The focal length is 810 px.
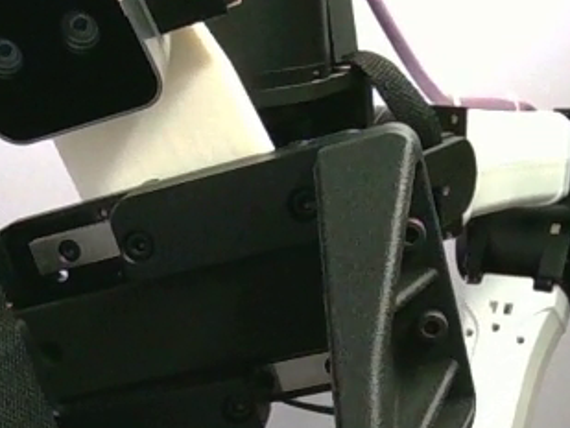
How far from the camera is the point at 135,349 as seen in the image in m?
0.189

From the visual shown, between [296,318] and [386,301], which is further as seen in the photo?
[296,318]

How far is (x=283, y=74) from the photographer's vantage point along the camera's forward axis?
253 mm

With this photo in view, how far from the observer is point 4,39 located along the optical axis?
16.6cm

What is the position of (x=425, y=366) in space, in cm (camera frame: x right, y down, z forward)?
(3.0, 3.3, 17.0)

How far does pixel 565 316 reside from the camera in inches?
20.50

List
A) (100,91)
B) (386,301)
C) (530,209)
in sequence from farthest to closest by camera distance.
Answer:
(530,209) > (100,91) > (386,301)

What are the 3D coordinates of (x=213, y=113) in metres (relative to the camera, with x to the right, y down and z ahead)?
(-0.017, -0.023, 0.189)

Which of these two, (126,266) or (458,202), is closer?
(126,266)

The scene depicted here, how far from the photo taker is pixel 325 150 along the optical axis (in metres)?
0.166

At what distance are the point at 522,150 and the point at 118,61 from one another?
333 mm

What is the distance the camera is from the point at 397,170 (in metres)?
0.160

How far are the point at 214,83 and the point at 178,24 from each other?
1.8 centimetres

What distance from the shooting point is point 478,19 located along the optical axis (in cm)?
74.1

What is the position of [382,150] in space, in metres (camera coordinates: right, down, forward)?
(0.020, -0.012, 0.163)

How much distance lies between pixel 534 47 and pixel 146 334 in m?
0.637

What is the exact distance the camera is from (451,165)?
31.0cm

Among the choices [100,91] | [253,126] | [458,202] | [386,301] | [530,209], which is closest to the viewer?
[386,301]

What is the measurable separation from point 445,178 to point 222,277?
0.148 metres

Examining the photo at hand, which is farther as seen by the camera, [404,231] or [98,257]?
[98,257]

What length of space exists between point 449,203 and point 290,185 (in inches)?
5.75

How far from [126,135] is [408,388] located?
8.7 cm

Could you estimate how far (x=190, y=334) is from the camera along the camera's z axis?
187 millimetres
